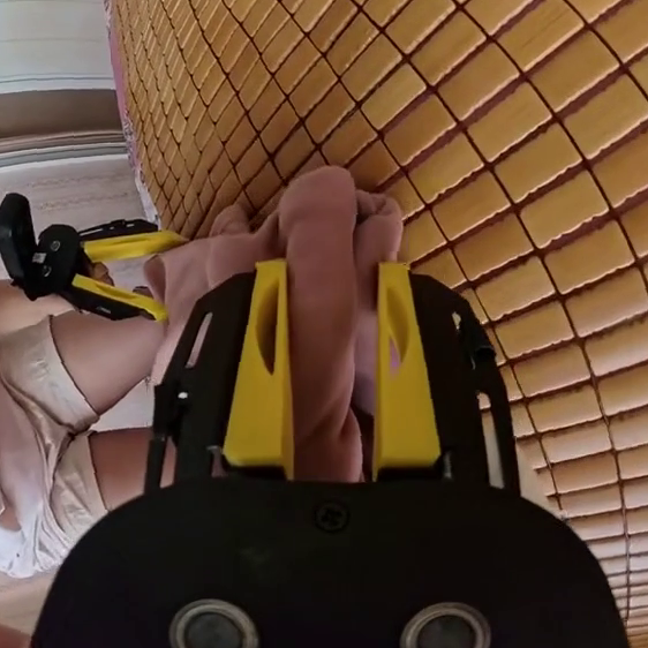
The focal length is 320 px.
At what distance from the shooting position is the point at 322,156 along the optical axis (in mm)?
178

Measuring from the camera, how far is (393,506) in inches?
2.01

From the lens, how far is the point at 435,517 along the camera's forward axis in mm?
49

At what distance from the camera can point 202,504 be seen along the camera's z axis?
5.2 centimetres

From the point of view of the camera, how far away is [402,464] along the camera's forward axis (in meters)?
0.065

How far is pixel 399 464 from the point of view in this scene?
65 mm

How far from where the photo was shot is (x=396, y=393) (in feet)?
0.245

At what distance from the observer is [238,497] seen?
53mm

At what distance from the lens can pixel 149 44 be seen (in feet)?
0.974
